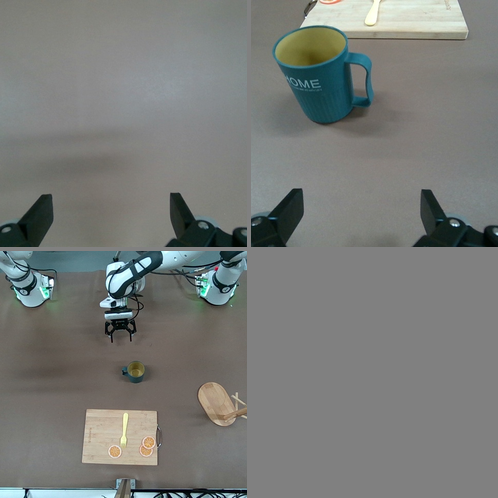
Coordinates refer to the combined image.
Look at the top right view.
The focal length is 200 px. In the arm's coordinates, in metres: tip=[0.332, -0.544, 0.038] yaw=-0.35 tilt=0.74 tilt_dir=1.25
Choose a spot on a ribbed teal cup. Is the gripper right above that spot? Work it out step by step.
Ribbed teal cup: pixel (322, 75)
Going straight down, the gripper lands at: (366, 215)
Gap right in the picture ≈ -0.041 m
Gap up in the picture ≈ 0.119 m
Picture right, in the arm's axes = (cos(yaw), sin(yaw)) = (cos(-0.35), sin(-0.35)) = (0.939, -0.343)
Picture up, in the arm's axes = (-sin(yaw), cos(yaw)) = (0.343, 0.939)
Move = gap right · picture right + gap up · picture up = -0.041 · (0.939, -0.343) + 0.119 · (0.343, 0.939) = (0.002, 0.126) m
New position = tip + move = (0.332, -0.544) + (0.002, 0.126) = (0.334, -0.418) m
Distance to move = √(0.002² + 0.126²) = 0.126 m
Lined up (within 0.02 m)? 0.126 ≥ 0.02, so no
